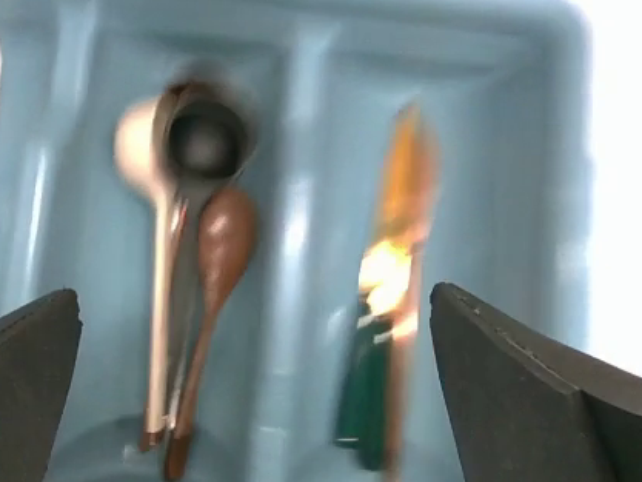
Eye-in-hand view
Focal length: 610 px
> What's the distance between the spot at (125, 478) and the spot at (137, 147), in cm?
Around 17.7 cm.
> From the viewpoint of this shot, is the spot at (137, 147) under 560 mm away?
yes
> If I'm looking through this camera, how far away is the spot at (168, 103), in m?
Estimated at 0.320 m.
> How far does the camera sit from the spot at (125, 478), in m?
Close to 0.322 m.
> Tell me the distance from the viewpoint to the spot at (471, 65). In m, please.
Roughly 0.333 m.
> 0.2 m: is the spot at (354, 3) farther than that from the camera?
yes
